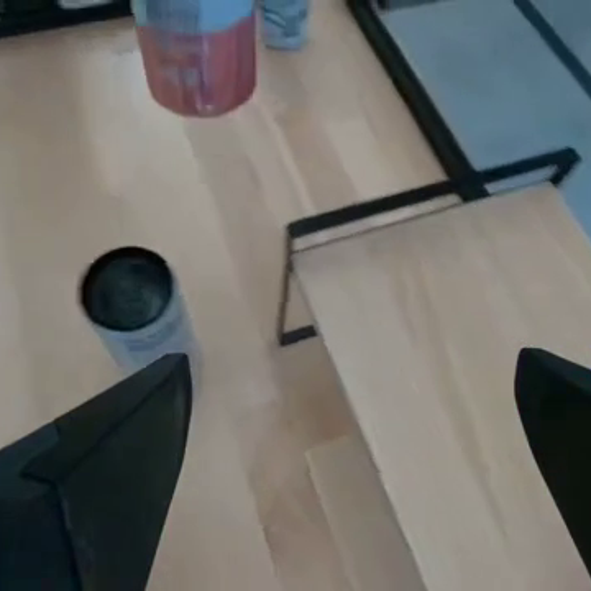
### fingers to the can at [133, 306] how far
My estimate: 0.218 metres.

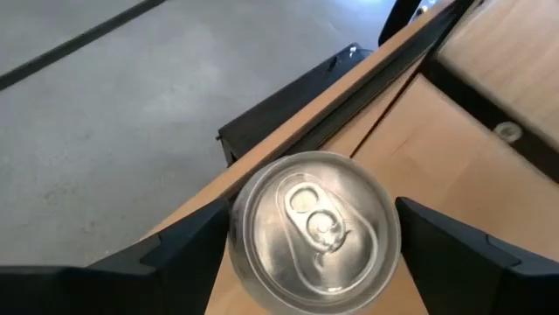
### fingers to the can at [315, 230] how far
My estimate: 0.016 metres.

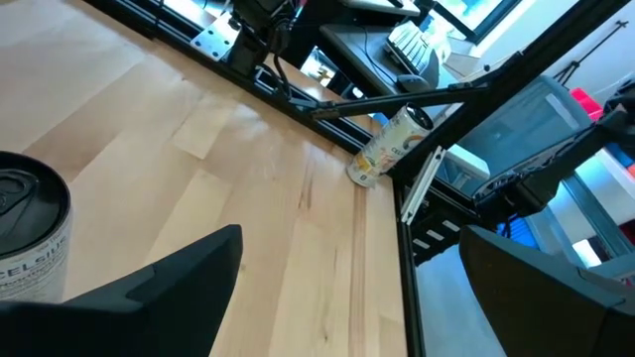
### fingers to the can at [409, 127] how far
My estimate: 0.391 metres.

